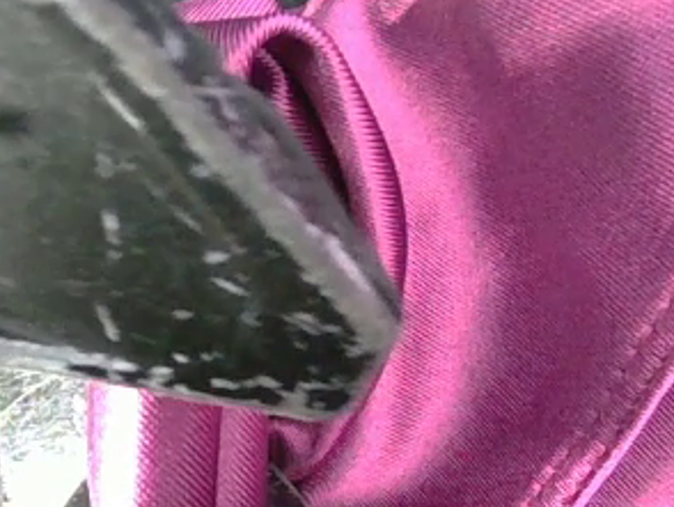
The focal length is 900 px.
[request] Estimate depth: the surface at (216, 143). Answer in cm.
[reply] That's 5.6 cm.
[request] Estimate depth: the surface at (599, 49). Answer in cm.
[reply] That's 11.4 cm.
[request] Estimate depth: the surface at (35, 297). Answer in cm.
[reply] That's 6.5 cm.
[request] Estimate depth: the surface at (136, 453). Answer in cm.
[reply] That's 9.3 cm.
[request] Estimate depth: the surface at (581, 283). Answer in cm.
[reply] That's 11.7 cm.
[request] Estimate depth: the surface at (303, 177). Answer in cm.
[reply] That's 6.3 cm.
